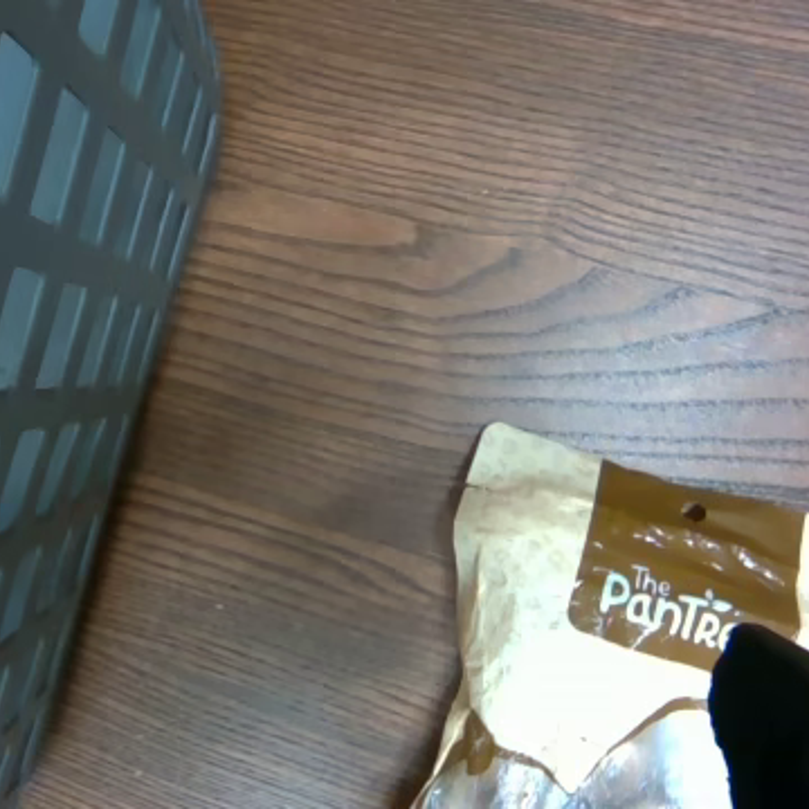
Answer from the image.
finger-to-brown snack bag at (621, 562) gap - 7.0 in.
